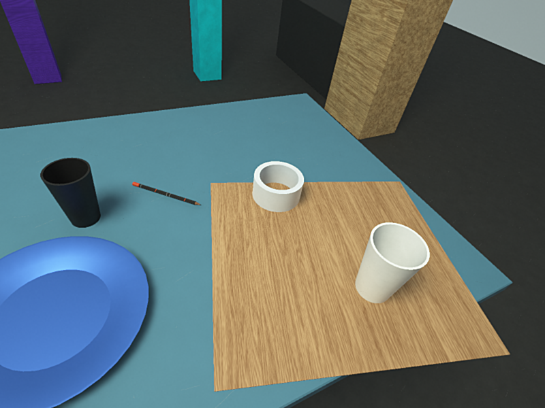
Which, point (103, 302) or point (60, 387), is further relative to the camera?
point (103, 302)

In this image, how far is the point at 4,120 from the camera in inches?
71.09

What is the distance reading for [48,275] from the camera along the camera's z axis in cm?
46.3

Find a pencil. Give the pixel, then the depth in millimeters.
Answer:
(165, 194), 604 millimeters

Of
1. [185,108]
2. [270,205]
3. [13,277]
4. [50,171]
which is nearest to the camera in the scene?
[13,277]

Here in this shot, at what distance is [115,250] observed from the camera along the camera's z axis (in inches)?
19.33

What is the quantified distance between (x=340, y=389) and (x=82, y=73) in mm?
2549

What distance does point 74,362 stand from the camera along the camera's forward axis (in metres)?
0.38

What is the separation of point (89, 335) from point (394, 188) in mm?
618

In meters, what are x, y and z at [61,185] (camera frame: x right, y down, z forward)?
(-0.300, -0.026, 0.456)

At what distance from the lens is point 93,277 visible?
469mm

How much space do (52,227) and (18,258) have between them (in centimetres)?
7.5

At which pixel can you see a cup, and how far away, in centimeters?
[73,193], 47.4 centimeters

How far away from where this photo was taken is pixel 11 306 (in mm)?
426

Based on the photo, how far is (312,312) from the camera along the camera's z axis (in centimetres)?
47.3

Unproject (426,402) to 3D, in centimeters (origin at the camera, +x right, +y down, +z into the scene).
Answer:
(49.0, 63.4, 102.2)

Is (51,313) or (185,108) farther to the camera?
(185,108)

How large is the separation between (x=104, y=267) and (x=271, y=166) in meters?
0.34

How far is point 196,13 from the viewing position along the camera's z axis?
6.998 ft
